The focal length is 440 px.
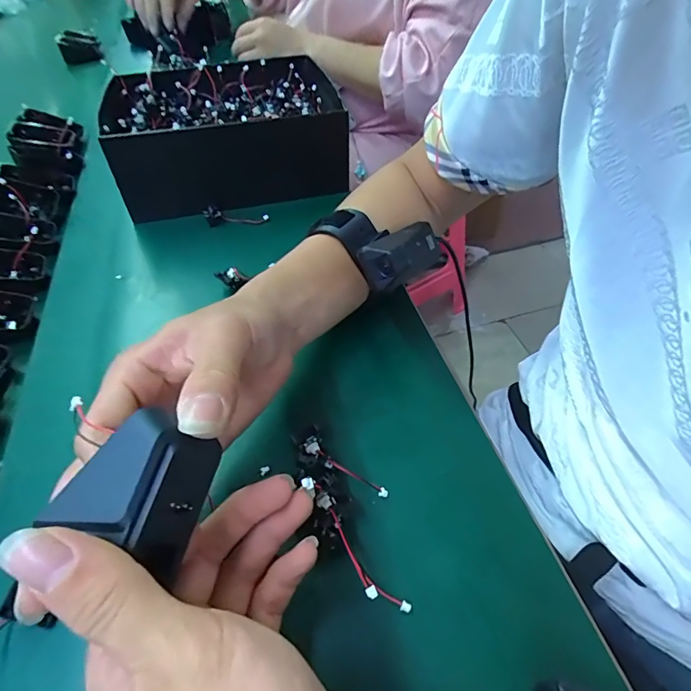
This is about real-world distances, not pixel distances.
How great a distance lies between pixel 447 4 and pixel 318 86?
28.8cm

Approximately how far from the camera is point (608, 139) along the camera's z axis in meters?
0.213

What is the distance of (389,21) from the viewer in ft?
2.340

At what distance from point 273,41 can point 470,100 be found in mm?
631

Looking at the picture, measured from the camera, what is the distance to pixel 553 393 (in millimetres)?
355

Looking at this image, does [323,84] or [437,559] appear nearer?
[437,559]

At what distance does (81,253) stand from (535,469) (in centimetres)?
44.6

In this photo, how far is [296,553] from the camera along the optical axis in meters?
0.183

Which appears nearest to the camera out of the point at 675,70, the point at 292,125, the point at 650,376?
the point at 675,70

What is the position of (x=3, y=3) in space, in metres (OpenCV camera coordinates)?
(-1.256, -1.256, 1.603)

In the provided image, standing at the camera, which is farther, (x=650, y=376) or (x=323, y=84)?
(x=323, y=84)

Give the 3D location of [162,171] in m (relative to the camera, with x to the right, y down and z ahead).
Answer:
(-0.170, -0.161, 0.405)

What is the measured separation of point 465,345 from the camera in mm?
1258

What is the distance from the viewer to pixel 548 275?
1448 mm

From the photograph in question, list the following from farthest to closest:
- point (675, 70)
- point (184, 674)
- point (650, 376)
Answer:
point (650, 376) → point (675, 70) → point (184, 674)

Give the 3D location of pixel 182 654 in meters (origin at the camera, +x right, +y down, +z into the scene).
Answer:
(-0.044, 0.082, 0.117)

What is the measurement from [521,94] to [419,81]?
1.622 ft

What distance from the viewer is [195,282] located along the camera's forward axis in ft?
1.313

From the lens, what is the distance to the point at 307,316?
27.7 centimetres

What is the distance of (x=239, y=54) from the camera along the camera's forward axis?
736mm

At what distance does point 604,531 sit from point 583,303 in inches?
5.92

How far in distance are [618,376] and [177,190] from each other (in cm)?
40.5
